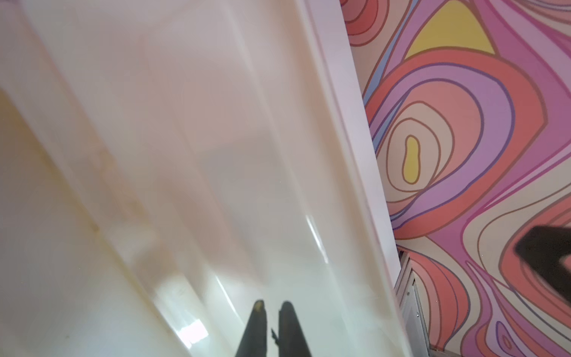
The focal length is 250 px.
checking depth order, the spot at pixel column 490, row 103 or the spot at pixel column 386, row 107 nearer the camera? the spot at pixel column 490, row 103
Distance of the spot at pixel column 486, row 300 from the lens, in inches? 21.1 in
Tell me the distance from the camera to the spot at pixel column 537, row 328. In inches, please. 19.8 in
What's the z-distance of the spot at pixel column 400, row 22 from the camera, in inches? 16.7 in
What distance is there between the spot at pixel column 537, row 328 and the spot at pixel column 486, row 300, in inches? 3.1 in
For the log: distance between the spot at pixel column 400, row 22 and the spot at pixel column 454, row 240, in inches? 15.5 in
